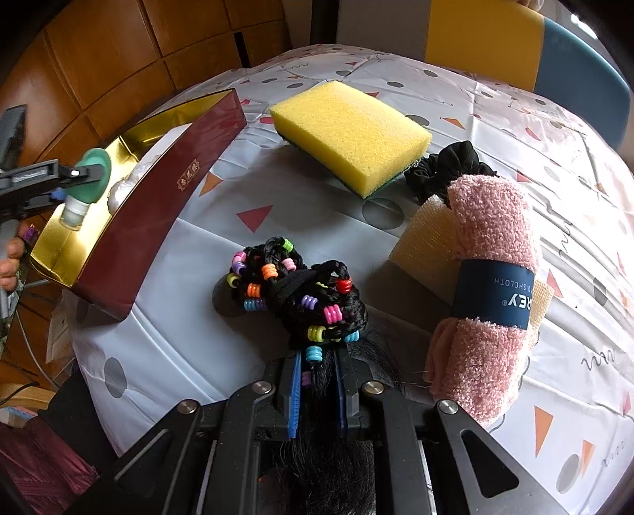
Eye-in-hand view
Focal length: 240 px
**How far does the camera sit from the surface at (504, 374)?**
Estimated at 7.4 centimeters.

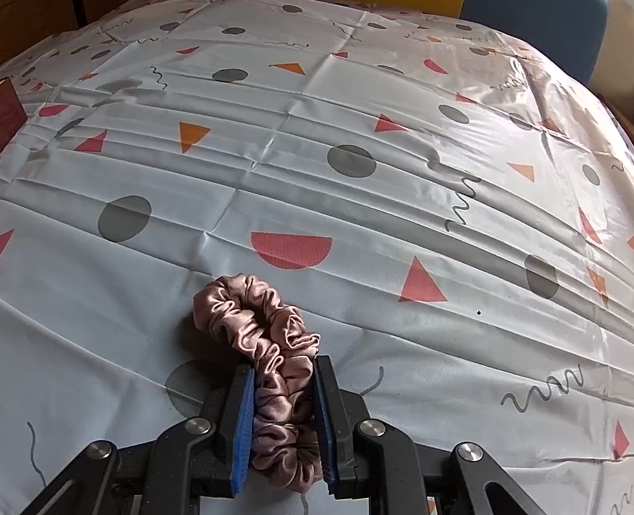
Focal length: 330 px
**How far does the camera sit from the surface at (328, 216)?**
Estimated at 16.6 centimeters.

